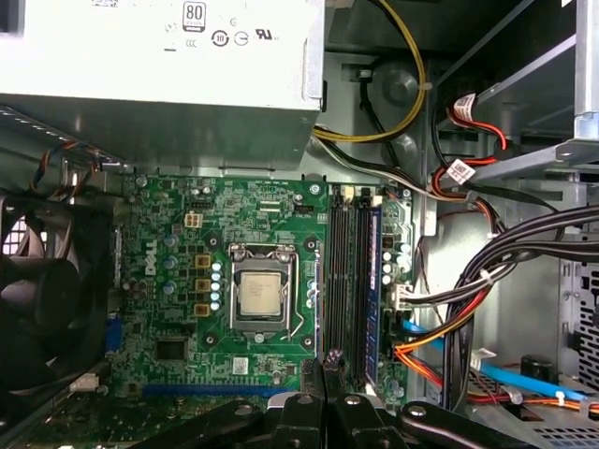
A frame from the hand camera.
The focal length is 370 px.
Roughly how far is the point at (x=549, y=351) from the point at (x=243, y=116) in the actual scene? A rough figure will do. Spell it out. Answer: Thirty-three centimetres
What distance is the point at (x=478, y=172) from the camera at? A rough figure will do. Spell it out. Answer: Twenty-two centimetres
Find the distance between the point at (x=347, y=314) and the camera. A rough figure will do. Spell it out. Answer: Twenty-nine centimetres
